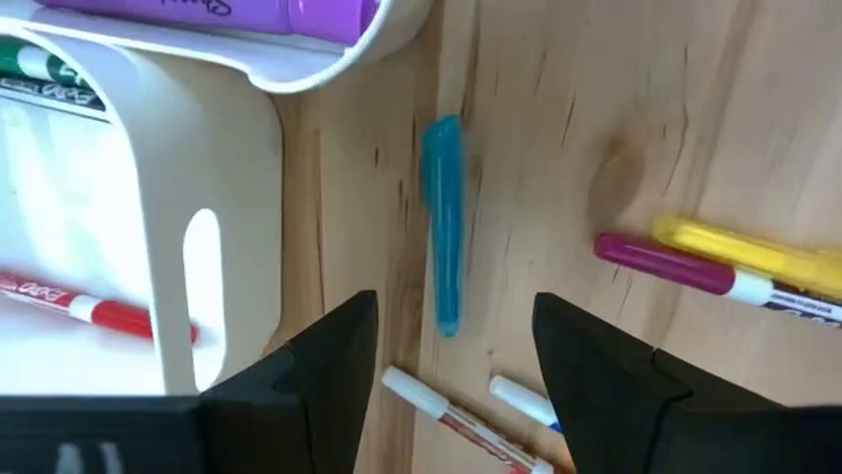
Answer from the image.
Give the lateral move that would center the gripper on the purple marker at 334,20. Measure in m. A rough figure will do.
0.04 meters to the left
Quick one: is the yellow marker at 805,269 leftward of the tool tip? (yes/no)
No
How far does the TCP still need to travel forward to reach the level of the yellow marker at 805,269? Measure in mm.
~33 millimeters
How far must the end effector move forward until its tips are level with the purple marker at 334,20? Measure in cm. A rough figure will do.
~5 centimeters
